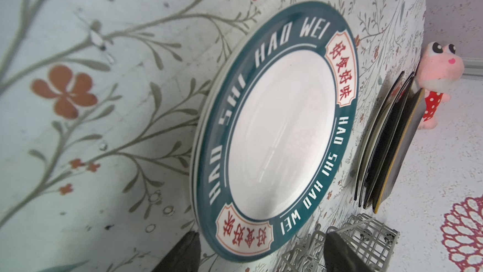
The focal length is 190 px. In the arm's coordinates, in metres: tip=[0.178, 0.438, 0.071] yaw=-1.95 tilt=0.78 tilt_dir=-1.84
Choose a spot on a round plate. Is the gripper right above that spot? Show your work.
Round plate: at (273, 138)
Spot straight below the gripper: (225, 209)
Gap right in the picture ≈ 0.049 m
Gap up in the picture ≈ 0.029 m
Picture right, in the arm's axes = (cos(yaw), sin(yaw)) = (cos(-1.95), sin(-1.95)) = (-0.370, -0.929)
Picture up, in the arm's axes = (-sin(yaw), cos(yaw)) = (0.929, -0.370)
Move = gap right × picture right + gap up × picture up = 0.049 × (-0.370, -0.929) + 0.029 × (0.929, -0.370) = (0.009, -0.056) m
New position = tip + move = (0.178, 0.438) + (0.009, -0.056) = (0.187, 0.382) m
Length of the move = √(0.009² + (-0.056)²) = 0.057 m
Lined up (within 0.02 m)? 0.057 ≥ 0.02, so no
